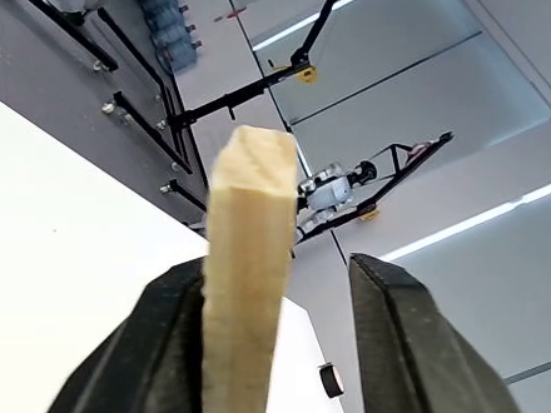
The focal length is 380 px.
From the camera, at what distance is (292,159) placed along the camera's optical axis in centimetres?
7.2

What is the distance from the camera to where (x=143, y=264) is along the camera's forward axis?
1.672 ft

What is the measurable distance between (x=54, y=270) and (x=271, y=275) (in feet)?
1.191

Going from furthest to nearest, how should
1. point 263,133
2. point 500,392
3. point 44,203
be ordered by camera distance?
1. point 44,203
2. point 263,133
3. point 500,392

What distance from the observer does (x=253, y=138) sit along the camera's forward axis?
7.9 centimetres

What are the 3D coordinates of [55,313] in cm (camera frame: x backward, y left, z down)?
(-33.9, 19.1, 9.4)

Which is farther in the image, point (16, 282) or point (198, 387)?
point (16, 282)

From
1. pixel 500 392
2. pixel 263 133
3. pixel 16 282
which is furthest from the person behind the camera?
pixel 16 282

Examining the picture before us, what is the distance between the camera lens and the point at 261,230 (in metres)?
0.061

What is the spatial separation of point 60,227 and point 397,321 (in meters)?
0.410

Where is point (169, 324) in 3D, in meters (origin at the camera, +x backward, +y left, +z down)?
(-0.065, 0.018, 0.020)

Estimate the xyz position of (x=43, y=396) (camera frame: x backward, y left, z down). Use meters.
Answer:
(-0.290, 0.175, 0.144)

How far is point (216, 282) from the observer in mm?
65

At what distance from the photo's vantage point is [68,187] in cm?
44.2

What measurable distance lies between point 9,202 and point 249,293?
369 mm

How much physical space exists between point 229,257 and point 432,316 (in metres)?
0.039

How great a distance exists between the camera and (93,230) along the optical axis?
1.456 feet

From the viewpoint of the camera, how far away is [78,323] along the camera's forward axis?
357 millimetres

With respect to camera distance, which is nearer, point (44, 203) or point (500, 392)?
point (500, 392)

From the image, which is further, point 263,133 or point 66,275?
point 66,275

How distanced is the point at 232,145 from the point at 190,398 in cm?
4.8

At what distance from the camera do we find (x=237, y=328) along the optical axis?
66mm
